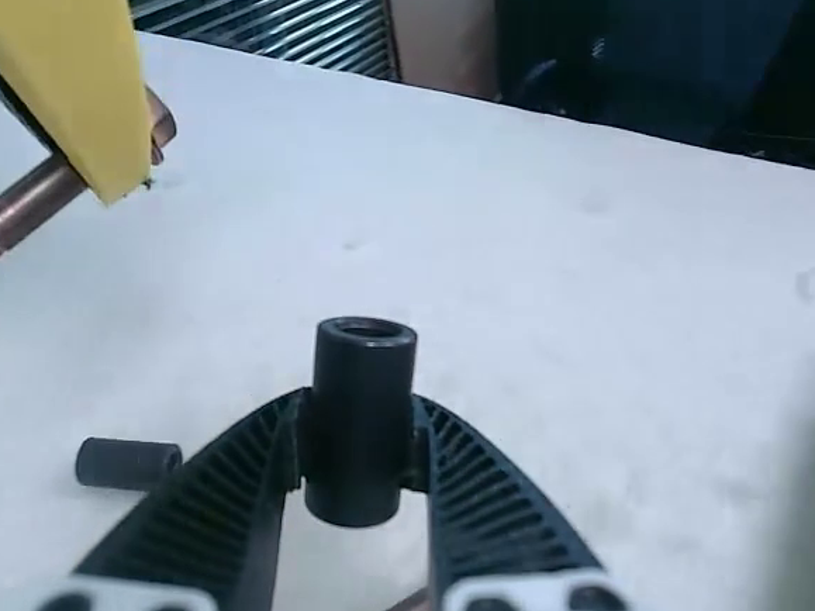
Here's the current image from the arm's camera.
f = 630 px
Input: check: width of the black sleeve at (365,378) < 10 mm? Write 1 for yes and 0 for no.
Output: 0
Input: The black sleeve at (365,378) — depth in mm? No need to be exact. Number only.
Output: 119
Input: How long is the black sleeve at (365,378) in actual size in mm? No need to be exact. Number only.
Output: 42
